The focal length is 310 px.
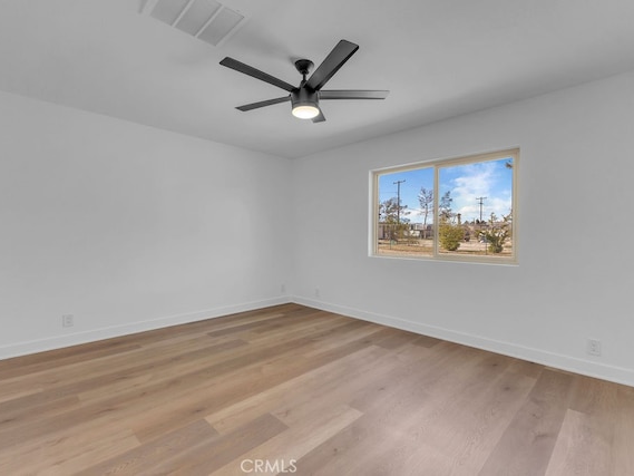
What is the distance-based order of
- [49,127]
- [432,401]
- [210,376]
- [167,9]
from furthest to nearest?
1. [49,127]
2. [210,376]
3. [432,401]
4. [167,9]

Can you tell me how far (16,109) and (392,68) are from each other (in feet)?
11.6

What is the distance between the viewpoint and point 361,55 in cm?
226

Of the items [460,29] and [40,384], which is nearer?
[460,29]

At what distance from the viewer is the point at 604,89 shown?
2522 mm

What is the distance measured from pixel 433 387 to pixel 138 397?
7.29 feet

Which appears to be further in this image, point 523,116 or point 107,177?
point 107,177

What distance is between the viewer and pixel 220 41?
2.09 meters

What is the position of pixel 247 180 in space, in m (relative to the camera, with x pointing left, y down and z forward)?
(1.08, -0.90, 4.87)

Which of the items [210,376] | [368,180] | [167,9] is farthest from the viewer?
[368,180]

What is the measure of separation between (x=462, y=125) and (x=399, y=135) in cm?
79

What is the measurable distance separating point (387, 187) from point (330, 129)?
3.71ft

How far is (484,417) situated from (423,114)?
2834 millimetres

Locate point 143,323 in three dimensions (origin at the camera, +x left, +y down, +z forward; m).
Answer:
(2.11, 1.05, 3.82)

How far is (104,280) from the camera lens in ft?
11.6

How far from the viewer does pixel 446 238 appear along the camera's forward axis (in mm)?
3655

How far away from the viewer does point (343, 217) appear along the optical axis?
464 centimetres

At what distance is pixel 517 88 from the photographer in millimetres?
2714

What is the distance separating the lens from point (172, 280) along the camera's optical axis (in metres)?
4.07

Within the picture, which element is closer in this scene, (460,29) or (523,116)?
(460,29)

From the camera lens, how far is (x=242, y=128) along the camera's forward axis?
3.87 metres

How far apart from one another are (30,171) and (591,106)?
17.0 feet

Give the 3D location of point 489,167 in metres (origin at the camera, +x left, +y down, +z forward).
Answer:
(-1.87, -0.76, 3.32)
